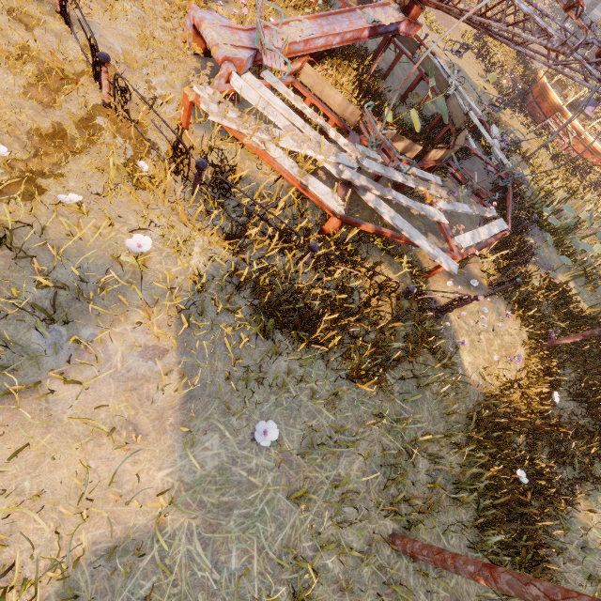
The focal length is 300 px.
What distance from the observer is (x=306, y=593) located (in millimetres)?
2893

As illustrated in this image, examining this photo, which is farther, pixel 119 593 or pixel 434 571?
pixel 434 571

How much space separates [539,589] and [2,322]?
513 centimetres

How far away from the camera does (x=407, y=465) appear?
4031mm

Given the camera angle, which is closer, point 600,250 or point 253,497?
point 253,497

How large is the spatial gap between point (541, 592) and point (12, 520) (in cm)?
414

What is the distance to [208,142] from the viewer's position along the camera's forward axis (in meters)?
5.44

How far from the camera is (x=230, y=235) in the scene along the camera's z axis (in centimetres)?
473

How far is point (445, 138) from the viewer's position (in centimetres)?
1189

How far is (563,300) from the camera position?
999 centimetres

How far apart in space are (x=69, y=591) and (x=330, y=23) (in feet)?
31.7

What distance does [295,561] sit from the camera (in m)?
2.92

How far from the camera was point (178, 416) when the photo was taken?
3205 mm

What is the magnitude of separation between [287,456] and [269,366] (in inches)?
41.5

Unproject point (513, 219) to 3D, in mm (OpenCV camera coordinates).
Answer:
(7814, -2984, 11039)

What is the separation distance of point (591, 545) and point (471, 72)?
831 inches

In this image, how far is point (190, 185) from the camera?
483 cm

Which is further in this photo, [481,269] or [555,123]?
[555,123]

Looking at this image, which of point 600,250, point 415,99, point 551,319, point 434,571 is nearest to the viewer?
point 434,571

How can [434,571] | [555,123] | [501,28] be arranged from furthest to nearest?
1. [555,123]
2. [501,28]
3. [434,571]

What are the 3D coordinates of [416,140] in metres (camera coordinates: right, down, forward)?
(3.76, -5.19, 9.73)

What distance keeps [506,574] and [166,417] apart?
10.8ft

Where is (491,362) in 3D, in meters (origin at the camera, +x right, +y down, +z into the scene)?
(4.72, 1.54, 7.43)
